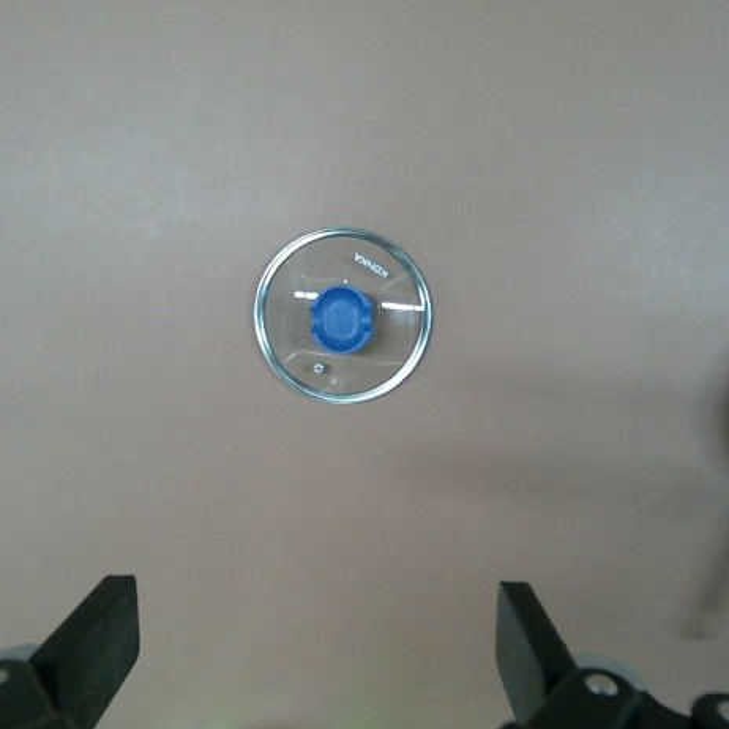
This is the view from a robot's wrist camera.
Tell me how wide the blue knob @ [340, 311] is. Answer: It's about 5 cm across.
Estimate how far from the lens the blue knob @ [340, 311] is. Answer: I'd say 55 cm.
